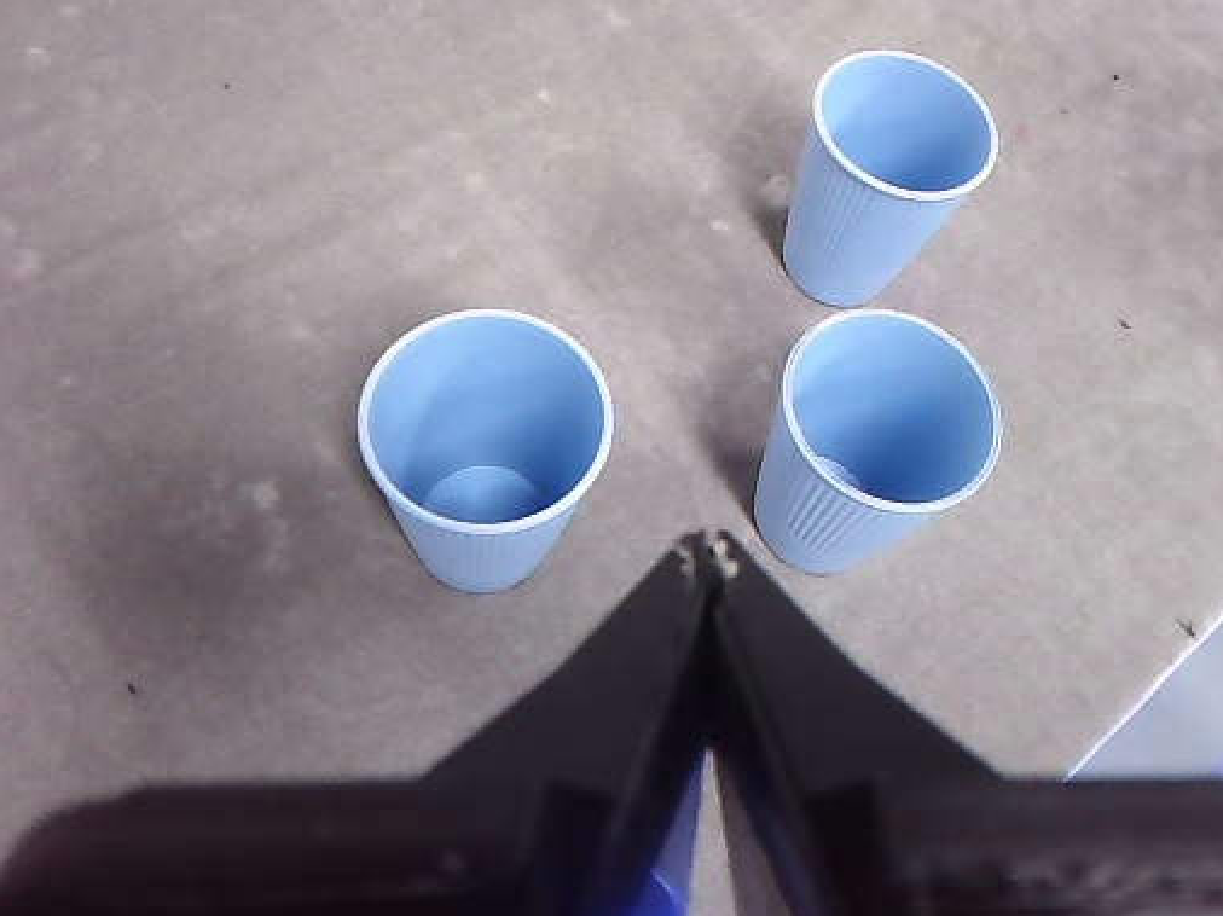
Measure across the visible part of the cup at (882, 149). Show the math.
Real size ≈ 12.0 cm
Endpoints: (783, 257), (953, 72)
Size in the image = √((953 − 783)² + (257 − 72)²) = 251 px
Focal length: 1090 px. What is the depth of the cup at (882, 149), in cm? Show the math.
Depth = focal length × real size / size in the image = 1090 × 12.0 / 251 = 52.1 cm
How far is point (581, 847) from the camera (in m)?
0.065
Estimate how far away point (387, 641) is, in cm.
43.2
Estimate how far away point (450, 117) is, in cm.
56.9
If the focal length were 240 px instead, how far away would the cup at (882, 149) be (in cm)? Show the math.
Depth = focal length × real size / size in the image = 240 × 12.0 / 251 = 11.5 cm
